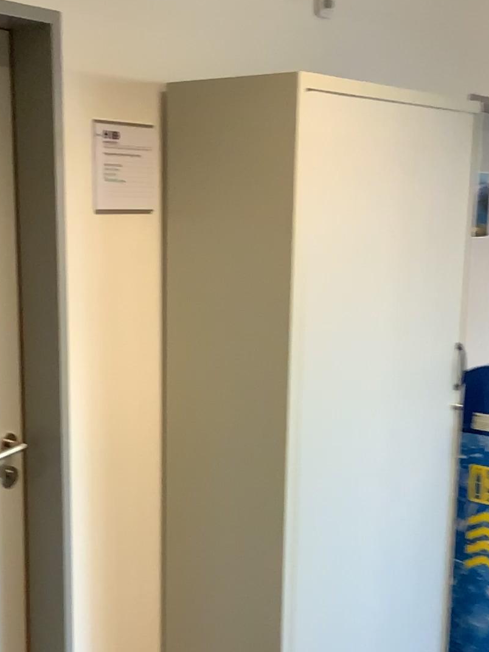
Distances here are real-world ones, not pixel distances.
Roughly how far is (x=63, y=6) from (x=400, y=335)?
4.24 ft

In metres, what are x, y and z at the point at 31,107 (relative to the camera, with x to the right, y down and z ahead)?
(-0.50, -0.51, 2.26)

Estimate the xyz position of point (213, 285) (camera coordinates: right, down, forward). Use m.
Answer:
(-0.08, -0.10, 2.46)

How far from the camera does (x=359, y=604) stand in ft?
9.03

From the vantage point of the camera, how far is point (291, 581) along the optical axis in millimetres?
2430

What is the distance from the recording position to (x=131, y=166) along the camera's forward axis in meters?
2.48

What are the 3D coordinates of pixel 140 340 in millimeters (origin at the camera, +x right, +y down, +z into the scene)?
(-276, 37, 2573)

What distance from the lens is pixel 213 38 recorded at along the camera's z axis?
2661 millimetres

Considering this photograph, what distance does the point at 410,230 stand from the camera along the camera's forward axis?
9.18 ft

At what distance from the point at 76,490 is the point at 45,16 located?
1117mm

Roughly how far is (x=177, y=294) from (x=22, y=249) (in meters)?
0.43

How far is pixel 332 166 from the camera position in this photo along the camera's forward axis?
2.42 meters

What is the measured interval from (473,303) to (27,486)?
2.91 metres

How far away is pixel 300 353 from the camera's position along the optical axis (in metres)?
2.36

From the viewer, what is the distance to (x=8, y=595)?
2404 mm

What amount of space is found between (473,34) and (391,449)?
1959 millimetres

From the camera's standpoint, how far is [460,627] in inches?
128
